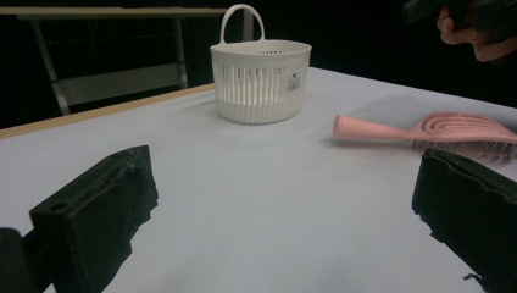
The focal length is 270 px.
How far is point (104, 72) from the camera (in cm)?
168.2
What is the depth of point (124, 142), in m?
0.339
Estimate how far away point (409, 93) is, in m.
0.545
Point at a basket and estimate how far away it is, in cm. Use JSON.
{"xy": [261, 78], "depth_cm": 35.3}
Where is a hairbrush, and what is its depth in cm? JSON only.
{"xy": [427, 131], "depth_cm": 32.2}
